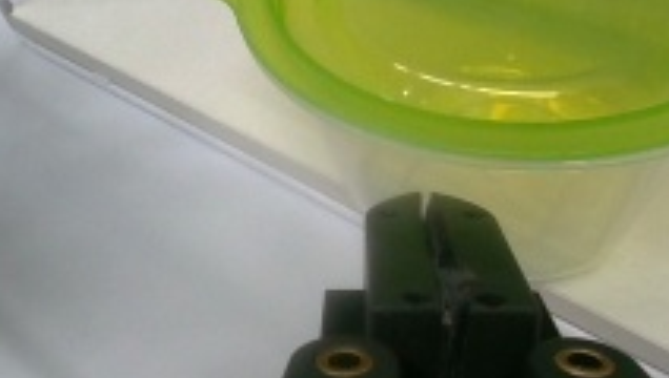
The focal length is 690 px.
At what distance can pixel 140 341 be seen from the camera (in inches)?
7.02

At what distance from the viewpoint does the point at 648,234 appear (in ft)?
0.528

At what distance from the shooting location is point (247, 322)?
0.178 metres

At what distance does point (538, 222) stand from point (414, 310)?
0.094 m

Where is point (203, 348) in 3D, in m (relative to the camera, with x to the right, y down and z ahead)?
(-0.033, 0.041, 0.174)

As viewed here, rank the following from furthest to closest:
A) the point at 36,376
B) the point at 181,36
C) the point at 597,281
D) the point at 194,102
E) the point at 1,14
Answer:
the point at 1,14 > the point at 181,36 > the point at 194,102 > the point at 36,376 > the point at 597,281

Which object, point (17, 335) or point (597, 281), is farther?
point (17, 335)

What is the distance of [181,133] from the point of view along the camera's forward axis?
0.754 feet

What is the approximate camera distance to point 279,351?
0.171 m

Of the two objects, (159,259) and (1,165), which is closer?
(159,259)

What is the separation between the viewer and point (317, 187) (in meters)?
0.198

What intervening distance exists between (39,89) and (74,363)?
12.0 cm

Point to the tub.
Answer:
(525, 1)

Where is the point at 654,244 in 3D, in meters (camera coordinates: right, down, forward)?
(0.076, 0.013, 0.159)

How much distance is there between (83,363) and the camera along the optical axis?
0.176 metres

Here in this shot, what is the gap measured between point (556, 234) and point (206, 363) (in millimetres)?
92

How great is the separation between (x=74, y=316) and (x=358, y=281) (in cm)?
7.8

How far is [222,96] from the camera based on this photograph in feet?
0.709
